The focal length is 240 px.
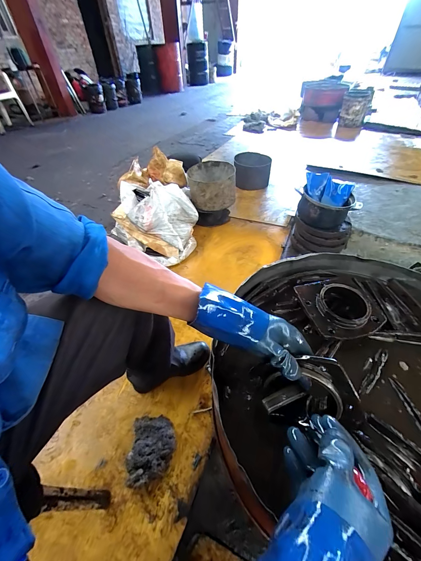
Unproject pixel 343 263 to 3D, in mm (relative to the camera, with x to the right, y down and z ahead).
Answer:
(356, -48, 639)

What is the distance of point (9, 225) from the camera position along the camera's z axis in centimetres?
25.6

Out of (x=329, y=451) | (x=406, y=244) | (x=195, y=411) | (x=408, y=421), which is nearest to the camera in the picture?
(x=329, y=451)

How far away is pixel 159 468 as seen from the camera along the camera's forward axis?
65.0cm

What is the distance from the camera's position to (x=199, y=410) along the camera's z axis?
77.9cm

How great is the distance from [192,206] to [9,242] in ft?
3.97

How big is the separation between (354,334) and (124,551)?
2.355 ft

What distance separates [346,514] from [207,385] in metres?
0.67

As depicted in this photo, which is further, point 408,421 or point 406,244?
point 406,244

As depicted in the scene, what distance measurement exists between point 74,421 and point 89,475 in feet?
0.54

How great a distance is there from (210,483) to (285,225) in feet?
4.28

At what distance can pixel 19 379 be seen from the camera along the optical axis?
364 mm

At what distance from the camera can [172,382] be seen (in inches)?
33.39

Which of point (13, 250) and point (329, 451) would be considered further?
point (13, 250)

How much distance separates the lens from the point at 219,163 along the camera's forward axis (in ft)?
4.83

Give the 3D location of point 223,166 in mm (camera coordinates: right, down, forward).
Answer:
(77, -712, 1473)

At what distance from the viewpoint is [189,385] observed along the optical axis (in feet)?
2.75

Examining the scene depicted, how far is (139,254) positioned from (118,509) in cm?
67.1

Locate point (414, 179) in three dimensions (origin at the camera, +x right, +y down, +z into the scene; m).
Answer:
(1.551, -0.771, 1.784)

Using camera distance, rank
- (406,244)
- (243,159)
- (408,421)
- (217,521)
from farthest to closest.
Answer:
1. (243,159)
2. (406,244)
3. (217,521)
4. (408,421)

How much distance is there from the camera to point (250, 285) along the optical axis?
0.62 metres

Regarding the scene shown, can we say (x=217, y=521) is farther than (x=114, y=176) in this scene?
No

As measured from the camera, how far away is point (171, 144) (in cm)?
256.4
